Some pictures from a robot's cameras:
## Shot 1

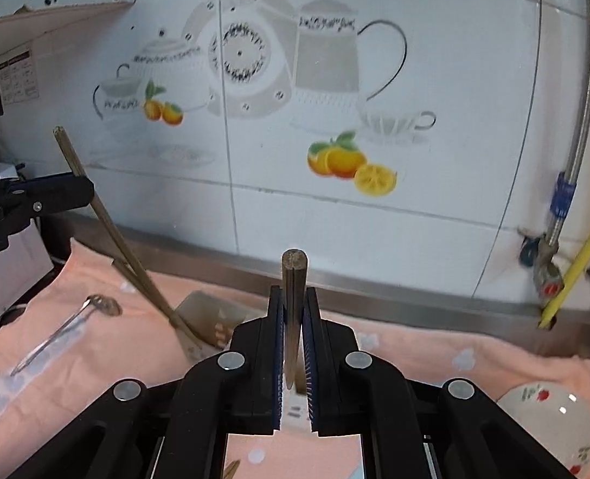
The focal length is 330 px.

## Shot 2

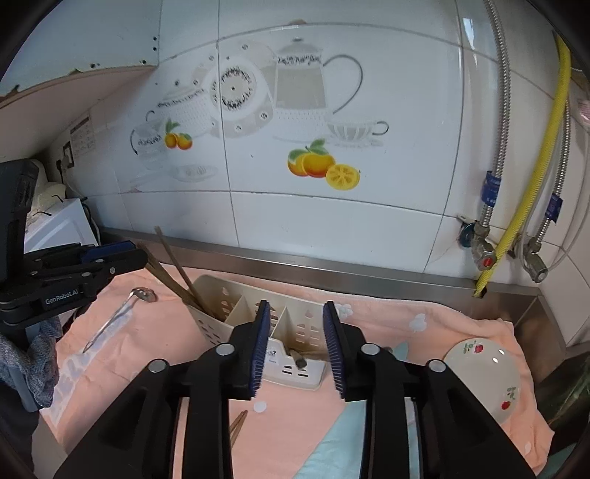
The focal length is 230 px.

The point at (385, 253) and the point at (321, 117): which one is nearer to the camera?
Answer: point at (321, 117)
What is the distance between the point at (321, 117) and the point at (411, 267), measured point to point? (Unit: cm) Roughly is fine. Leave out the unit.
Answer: 27
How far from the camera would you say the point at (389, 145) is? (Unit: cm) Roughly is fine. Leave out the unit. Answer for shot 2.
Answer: 25
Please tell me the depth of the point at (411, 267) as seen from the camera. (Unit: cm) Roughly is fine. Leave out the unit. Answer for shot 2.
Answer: 34
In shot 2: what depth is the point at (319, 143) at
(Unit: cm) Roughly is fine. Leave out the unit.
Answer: 27
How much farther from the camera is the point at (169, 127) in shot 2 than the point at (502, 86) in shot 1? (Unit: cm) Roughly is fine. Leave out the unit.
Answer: 5
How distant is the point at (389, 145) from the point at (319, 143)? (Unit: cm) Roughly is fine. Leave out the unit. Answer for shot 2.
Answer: 9
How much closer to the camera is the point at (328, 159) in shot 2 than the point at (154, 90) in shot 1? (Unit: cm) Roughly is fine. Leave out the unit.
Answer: 8
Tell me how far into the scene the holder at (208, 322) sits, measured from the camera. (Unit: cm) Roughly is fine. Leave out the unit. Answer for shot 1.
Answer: 39
